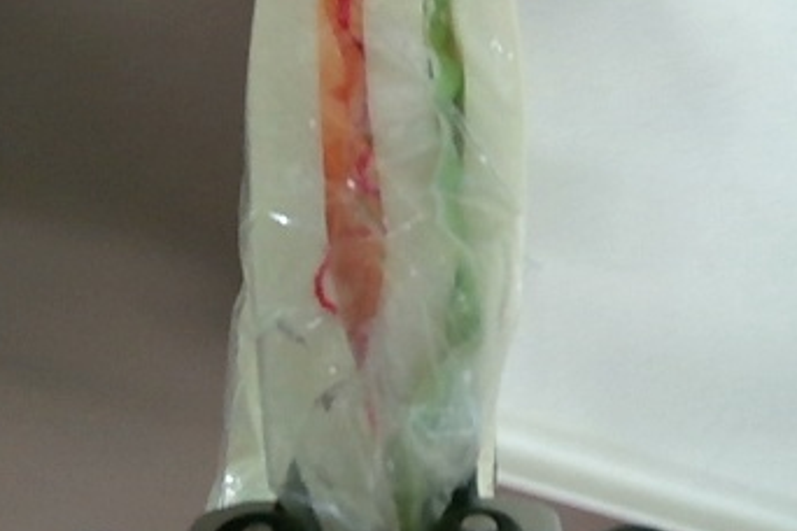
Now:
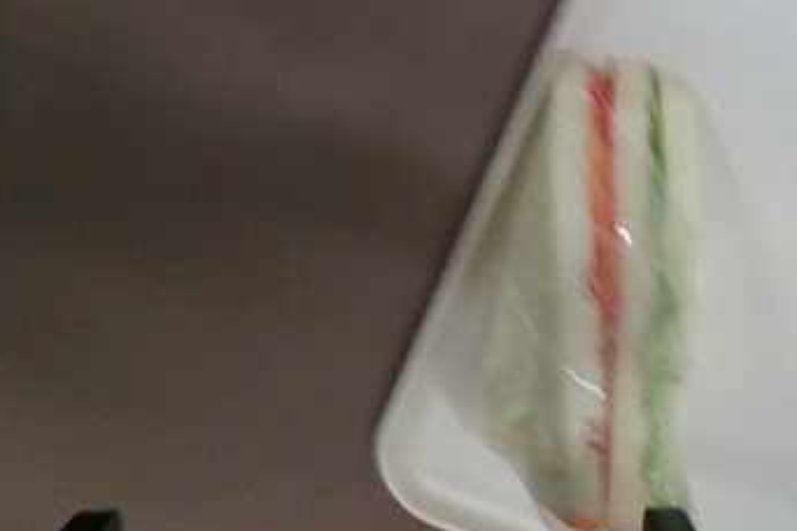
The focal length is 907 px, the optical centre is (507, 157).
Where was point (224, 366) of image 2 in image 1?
[79, 272]
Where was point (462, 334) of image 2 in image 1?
hidden
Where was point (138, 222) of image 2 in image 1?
out of view
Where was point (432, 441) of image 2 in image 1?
hidden
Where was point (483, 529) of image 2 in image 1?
hidden
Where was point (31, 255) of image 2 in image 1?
out of view
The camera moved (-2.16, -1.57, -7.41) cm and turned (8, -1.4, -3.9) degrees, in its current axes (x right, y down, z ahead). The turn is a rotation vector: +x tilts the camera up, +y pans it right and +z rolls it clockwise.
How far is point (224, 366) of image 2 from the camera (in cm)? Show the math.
Same point in image 1: (79, 272)
Lens distortion: small
With the camera's turn undone = (79, 272) rotated by (-8, 1.4, 3.9) degrees = (84, 372)
Shift in x = 84 - 224 = -140 px
Pixels from centre = 84 - 507 = -423 px
Depth = (focal length × move right - pixels from centre × move ahead) / shift = (907 × (-2.16) - (-423) × (-7.41)) / (-140) = (-1959.12 - 3134.43) / (-140) = -5093.55 / (-140) = 36.4 cm
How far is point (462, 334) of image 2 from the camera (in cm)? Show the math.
Same point in image 1: hidden, so can't triangulate
Estimated depth ≈ 34.5 cm
